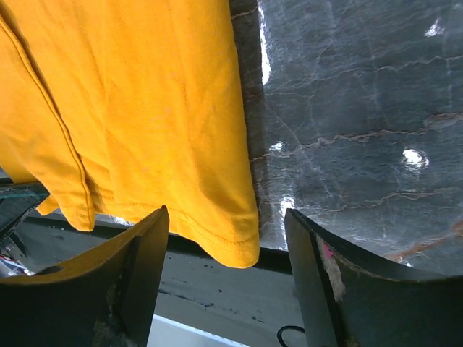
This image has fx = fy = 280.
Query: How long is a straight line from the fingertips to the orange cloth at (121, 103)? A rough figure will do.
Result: 3 in.
